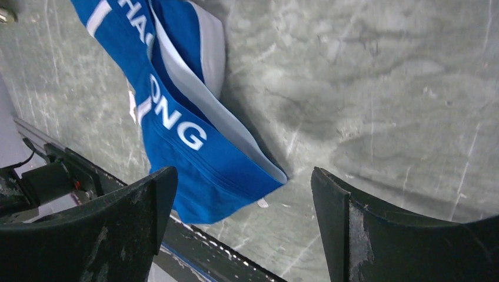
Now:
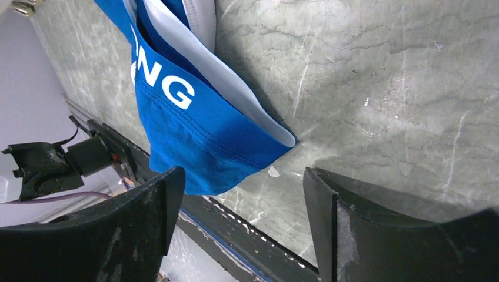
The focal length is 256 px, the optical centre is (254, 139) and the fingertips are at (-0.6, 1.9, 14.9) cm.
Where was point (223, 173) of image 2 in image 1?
[223, 204]
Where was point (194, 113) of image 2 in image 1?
[205, 154]
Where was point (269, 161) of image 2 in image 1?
[263, 194]
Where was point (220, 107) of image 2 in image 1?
[229, 150]
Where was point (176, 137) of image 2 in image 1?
[185, 173]
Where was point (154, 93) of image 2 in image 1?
[169, 134]
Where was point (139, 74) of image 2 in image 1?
[156, 118]
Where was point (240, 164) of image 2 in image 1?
[239, 196]
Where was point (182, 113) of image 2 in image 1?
[193, 153]
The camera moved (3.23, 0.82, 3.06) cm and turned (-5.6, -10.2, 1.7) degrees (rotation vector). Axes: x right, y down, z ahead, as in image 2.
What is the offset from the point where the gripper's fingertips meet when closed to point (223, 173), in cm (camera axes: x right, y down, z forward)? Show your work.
Same point in image 1: (223, 204)
Lens distortion: small
With the camera's turn undone = (223, 204) rotated by (5.6, 10.2, -1.7) degrees = (270, 178)
Disparity in x = 270 - 223 = 47 px
Pixels from centre = 270 - 254 = 16 px
Depth = (focal length * move right - pixels from centre * move ahead) / disparity = (256 * 3.23 - 16 * 3.06) / 47 = (826.88 - 48.96) / 47 = 777.92 / 47 = 16.6 cm
Right of the camera = (x - centre x) * depth / focal length = (223 - 254) * 16.6 / 256 = -2.0 cm
Down from the camera = (y - centre y) * depth / focal length = (173 - 139) * 16.6 / 256 = 2.2 cm
Offset = (right, down, depth) - fingertips = (-2.0, 2.2, 16.6) - (-0.6, 1.9, 14.9) = (-1.4, 0.3, 1.7) cm
Between the fingers? maybe
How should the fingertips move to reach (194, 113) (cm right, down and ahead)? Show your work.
Same point in image 1: (205, 154)
Lens distortion: small
With the camera's turn undone = (205, 154) rotated by (5.6, 10.2, -1.7) degrees = (251, 130)
Disparity in x = 251 - 194 = 57 px
Pixels from centre = 251 - 254 = -3 px
Depth = (focal length * move right - pixels from centre * move ahead) / disparity = (256 * 3.23 - (-3) * 3.06) / 57 = (826.88 - (-9.18)) / 57 = 836.06 / 57 = 14.7 cm
Right of the camera = (x - centre x) * depth / focal length = (194 - 254) * 14.7 / 256 = -3.4 cm
Down from the camera = (y - centre y) * depth / focal length = (113 - 139) * 14.7 / 256 = -1.5 cm
Offset = (right, down, depth) - fingertips = (-3.4, -1.5, 14.7) - (-0.6, 1.9, 14.9) = (-2.8, -3.4, -0.2) cm
Between the fingers? no
